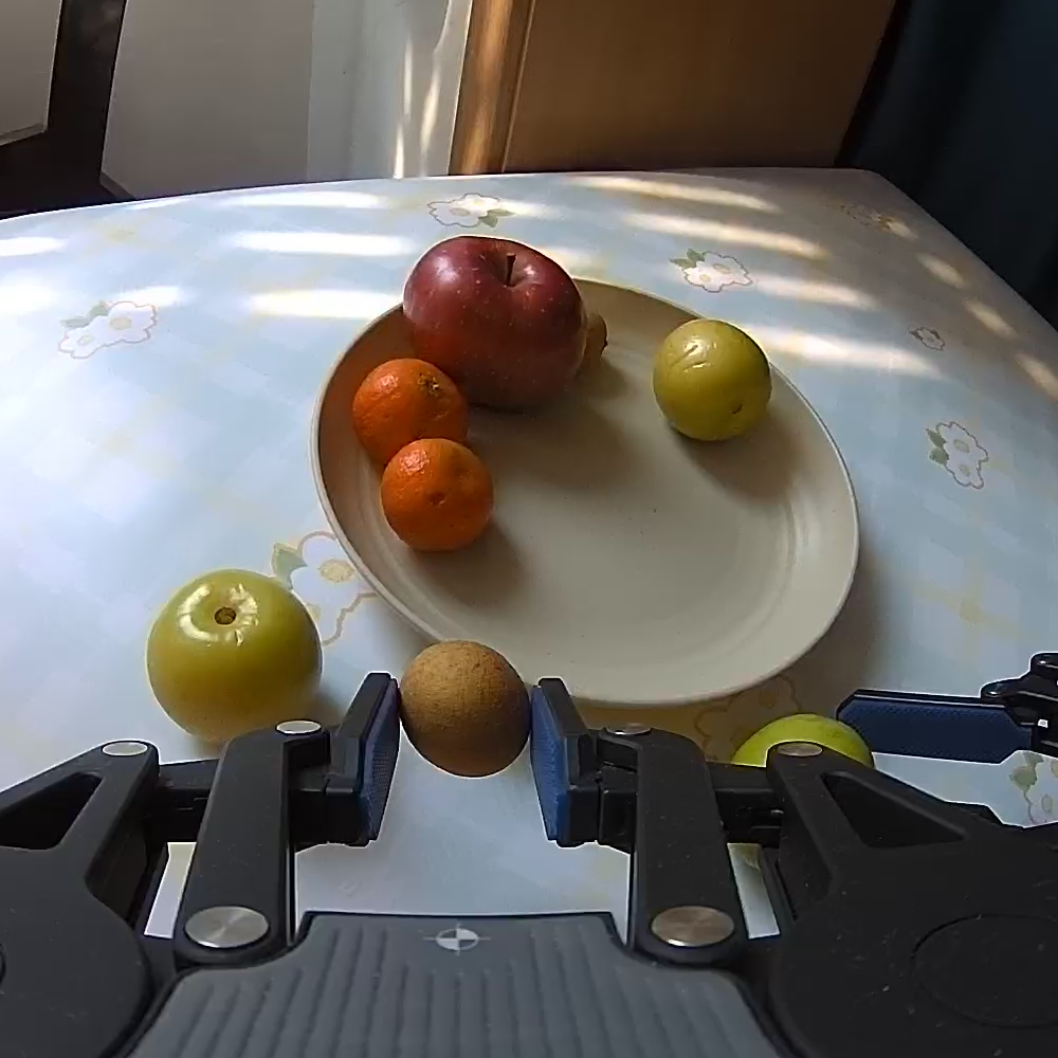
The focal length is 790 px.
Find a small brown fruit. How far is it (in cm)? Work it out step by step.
Location: (464, 699)
Edges: (464, 641), (464, 776)
Span in pixels = 776 - 641 = 135 px
Real span ≈ 2.5 cm
Distance = focal length × real span / span in pixels = 790 × 2.5 / 135 = 14.6 cm
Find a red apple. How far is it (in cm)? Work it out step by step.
Location: (494, 313)
Edges: (403, 309), (584, 335)
Span in pixels = √((584 - 403)² + (335 - 309)²) = 183 px
Real span ≈ 6.5 cm
Distance = focal length × real span / span in pixels = 790 × 6.5 / 183 = 28.1 cm
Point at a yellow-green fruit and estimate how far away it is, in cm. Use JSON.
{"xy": [712, 380], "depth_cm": 28.1}
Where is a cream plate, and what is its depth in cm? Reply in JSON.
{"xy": [646, 566], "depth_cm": 26.6}
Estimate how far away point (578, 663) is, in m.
0.238
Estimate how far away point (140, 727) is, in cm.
20.9
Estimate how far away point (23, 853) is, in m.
0.064
